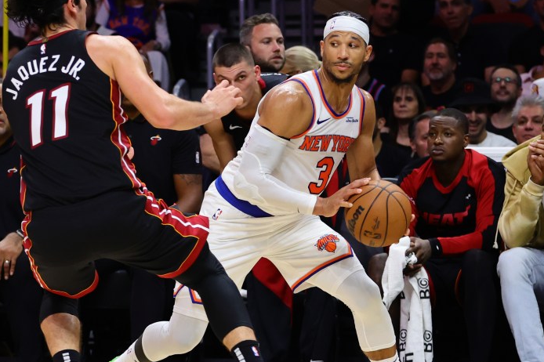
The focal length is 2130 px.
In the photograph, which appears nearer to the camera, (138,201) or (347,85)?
(138,201)

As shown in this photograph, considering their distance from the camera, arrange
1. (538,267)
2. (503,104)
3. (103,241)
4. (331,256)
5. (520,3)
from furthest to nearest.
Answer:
(520,3), (503,104), (538,267), (331,256), (103,241)

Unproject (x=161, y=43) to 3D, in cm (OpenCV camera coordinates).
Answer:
(-94, -117, 1819)

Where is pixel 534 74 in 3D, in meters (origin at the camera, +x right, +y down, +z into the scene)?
(2.05, -0.84, 16.71)

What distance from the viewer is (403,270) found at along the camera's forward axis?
38.5 ft

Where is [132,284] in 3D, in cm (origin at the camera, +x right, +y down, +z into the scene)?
(-81, 60, 1240)

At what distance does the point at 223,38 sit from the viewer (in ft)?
65.7

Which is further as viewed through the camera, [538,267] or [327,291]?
[538,267]

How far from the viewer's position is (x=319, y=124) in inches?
380

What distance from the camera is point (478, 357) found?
38.5 ft

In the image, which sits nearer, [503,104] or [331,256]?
[331,256]

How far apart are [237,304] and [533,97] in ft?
21.6

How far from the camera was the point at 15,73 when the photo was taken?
7.90 metres

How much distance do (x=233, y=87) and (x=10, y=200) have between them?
5.70 m

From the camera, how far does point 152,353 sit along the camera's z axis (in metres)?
9.60

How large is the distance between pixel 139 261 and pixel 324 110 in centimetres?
192

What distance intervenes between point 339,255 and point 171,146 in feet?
11.6

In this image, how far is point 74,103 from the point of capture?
7705 mm

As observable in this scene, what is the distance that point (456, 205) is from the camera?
12.6 metres

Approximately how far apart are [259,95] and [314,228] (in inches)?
76.7

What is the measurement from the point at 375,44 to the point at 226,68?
5.98m

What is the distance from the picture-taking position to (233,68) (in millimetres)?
11696

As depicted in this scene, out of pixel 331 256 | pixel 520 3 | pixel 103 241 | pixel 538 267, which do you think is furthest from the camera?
pixel 520 3
